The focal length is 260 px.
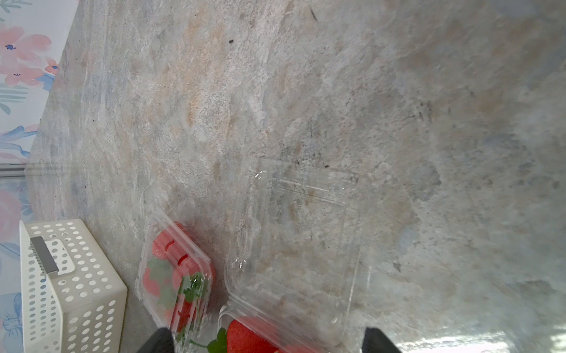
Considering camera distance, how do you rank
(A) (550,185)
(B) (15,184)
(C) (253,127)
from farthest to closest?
(B) (15,184) → (C) (253,127) → (A) (550,185)

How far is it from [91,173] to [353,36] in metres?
0.449

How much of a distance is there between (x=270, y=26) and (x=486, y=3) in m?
0.131

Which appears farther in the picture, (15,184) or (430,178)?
(15,184)

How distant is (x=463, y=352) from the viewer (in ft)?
0.466

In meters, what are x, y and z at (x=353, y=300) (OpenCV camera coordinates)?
(0.047, 0.079, 0.177)

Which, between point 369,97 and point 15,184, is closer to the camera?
point 369,97

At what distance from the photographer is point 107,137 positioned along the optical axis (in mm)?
383

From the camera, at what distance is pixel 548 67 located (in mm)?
122

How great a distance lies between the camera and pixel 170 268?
0.237 meters

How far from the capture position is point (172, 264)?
0.234 meters

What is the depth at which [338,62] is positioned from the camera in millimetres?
176

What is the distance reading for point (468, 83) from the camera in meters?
0.138

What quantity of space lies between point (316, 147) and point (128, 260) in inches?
13.17

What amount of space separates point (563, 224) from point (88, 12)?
55.0cm

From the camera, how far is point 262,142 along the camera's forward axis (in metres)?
0.216

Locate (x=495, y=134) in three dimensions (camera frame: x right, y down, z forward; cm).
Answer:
(10.2, -1.8, 13.2)

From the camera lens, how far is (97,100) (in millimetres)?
395

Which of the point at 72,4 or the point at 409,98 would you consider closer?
the point at 409,98

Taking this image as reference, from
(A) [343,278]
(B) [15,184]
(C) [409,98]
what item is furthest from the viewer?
(B) [15,184]

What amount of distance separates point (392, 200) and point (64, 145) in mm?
594

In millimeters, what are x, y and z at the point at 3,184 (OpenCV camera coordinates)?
(-794, 22, 718)

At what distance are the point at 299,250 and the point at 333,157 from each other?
0.071m
